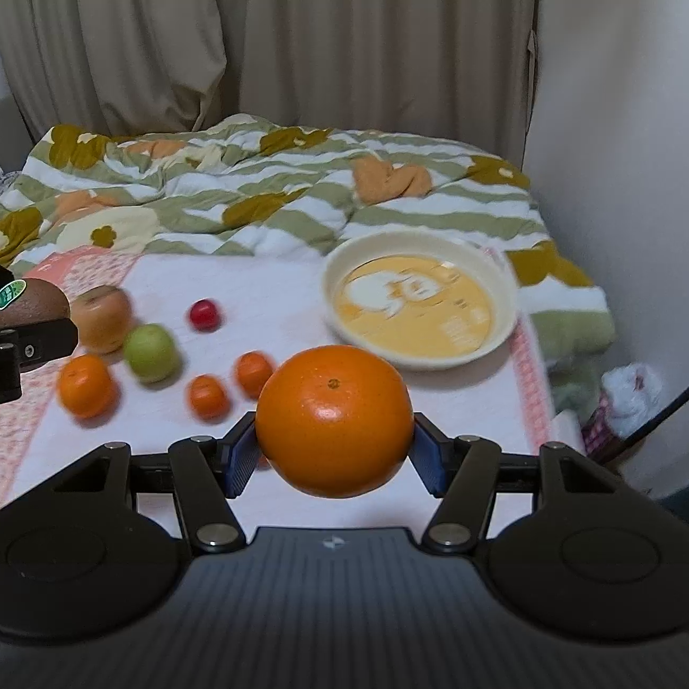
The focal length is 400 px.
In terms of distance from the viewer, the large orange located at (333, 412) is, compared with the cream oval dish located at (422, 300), closer.
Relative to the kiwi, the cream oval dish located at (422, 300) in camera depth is farther.
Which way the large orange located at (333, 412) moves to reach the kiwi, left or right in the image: left.
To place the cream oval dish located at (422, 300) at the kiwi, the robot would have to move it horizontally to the left in the image.
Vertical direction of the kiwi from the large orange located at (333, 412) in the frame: up
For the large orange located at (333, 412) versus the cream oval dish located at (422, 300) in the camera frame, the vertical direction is down.
